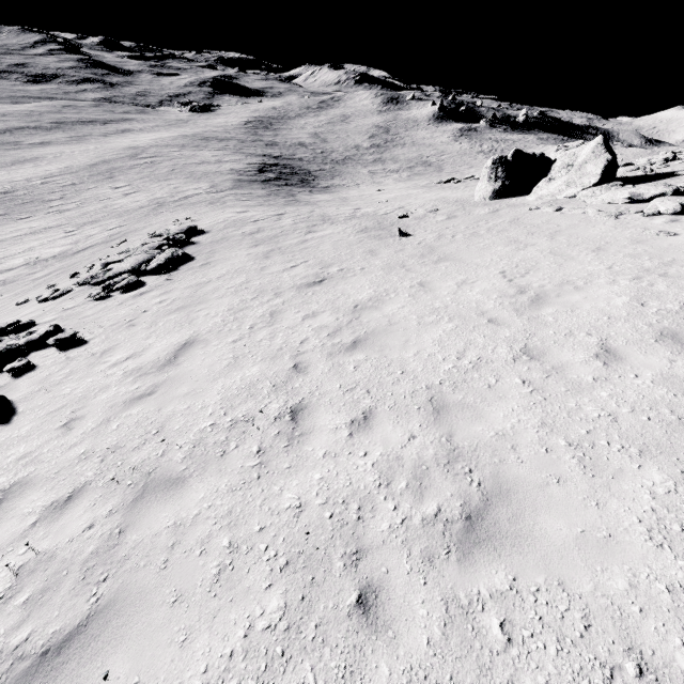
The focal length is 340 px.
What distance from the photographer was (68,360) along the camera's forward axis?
8453mm

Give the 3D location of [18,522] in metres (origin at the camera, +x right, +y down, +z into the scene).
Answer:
(-4.21, 2.35, 4.46)

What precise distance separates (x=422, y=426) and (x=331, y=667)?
2.84 metres

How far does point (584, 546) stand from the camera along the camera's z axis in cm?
326

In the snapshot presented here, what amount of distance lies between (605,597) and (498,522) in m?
0.95

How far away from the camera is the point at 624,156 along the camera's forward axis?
162ft

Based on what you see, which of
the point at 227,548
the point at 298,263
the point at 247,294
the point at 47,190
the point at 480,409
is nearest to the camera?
the point at 227,548

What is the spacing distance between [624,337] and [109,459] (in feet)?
28.5

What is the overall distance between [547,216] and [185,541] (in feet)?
53.7

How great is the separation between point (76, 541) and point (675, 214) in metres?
17.1

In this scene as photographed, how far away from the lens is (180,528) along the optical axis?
13.0 ft

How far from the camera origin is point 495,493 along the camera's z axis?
3879mm

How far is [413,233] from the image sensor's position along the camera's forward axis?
15.0 metres

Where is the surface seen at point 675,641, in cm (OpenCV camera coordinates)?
(254, 228, 260)

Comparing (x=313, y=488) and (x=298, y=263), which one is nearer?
(x=313, y=488)

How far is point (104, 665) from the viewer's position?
2.96 m

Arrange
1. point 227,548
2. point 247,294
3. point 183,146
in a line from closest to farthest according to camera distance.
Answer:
point 227,548
point 247,294
point 183,146

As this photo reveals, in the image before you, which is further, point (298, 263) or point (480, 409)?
point (298, 263)

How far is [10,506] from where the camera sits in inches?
186

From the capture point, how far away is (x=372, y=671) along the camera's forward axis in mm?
2703

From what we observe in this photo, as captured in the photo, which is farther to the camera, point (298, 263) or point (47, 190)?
point (47, 190)

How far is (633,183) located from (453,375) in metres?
18.3

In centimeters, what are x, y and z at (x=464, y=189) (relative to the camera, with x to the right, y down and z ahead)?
(996, -1240, 2784)
